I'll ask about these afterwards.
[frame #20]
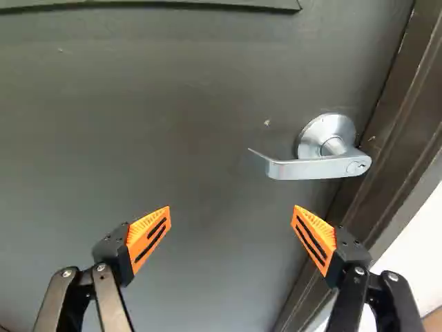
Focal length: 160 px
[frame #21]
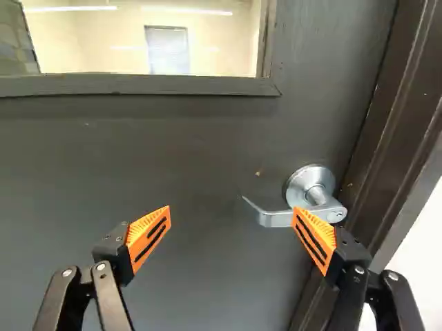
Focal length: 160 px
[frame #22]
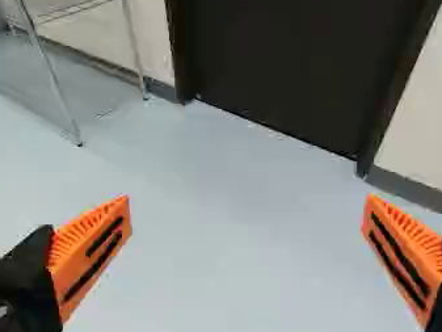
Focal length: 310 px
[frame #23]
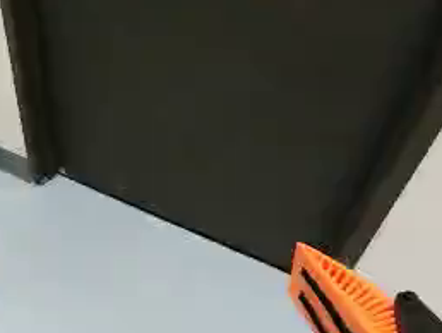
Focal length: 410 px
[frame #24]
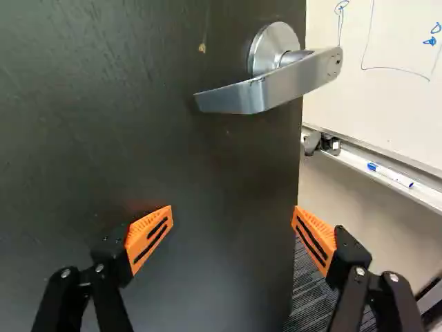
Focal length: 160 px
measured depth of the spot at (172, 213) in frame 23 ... 118.7 cm.
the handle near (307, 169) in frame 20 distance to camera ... 18.8 cm.
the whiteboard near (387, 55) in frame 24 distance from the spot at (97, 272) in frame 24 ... 69.4 cm.
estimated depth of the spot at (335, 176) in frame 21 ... 28.1 cm.
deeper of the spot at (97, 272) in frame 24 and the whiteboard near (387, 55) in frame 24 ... The whiteboard near (387, 55) in frame 24.
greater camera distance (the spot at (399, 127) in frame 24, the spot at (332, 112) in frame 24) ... The spot at (332, 112) in frame 24.
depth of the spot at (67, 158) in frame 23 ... 122.5 cm.
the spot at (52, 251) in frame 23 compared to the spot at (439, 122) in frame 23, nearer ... The spot at (439, 122) in frame 23.
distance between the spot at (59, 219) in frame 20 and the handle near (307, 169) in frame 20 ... 37.8 cm.
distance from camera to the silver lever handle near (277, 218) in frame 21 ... 21.9 cm.
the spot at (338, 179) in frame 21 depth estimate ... 28.4 cm.
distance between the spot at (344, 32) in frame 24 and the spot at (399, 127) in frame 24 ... 33.0 cm.
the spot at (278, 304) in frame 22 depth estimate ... 88.0 cm.
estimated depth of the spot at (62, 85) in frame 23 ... 105.2 cm.
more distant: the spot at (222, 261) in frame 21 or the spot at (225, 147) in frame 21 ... The spot at (222, 261) in frame 21.
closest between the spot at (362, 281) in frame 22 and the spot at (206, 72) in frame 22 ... The spot at (362, 281) in frame 22.
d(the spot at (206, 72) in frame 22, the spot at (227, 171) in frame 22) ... 49.0 cm.
